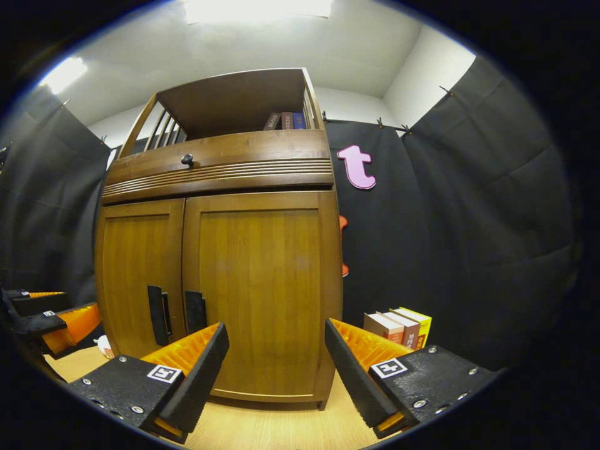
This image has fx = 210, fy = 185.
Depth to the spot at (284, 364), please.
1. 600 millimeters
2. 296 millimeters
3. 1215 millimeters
2.
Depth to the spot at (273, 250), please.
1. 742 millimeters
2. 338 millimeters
2.
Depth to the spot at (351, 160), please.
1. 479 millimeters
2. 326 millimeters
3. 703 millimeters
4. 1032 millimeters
4.
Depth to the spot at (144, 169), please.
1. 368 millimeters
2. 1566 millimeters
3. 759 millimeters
1.
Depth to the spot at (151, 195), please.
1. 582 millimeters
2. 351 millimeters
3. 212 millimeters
2.
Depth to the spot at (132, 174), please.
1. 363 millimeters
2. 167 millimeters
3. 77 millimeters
1.
